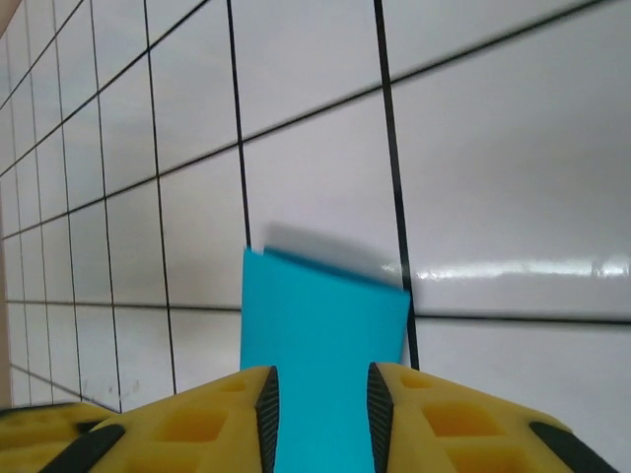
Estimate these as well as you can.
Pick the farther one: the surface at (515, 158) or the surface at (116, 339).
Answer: The surface at (116, 339) is the farther one.
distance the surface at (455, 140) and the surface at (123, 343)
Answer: Somewhere around 325 mm.
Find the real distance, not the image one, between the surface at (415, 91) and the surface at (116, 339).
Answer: They're about 333 mm apart.
